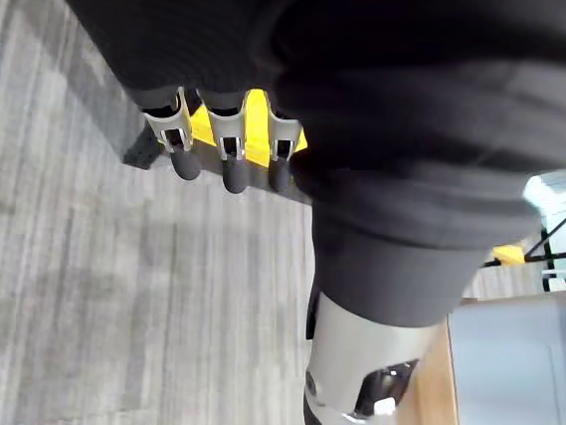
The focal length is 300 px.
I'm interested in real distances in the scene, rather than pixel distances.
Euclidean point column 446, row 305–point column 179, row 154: 152mm
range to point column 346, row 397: 112mm
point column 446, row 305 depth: 69mm
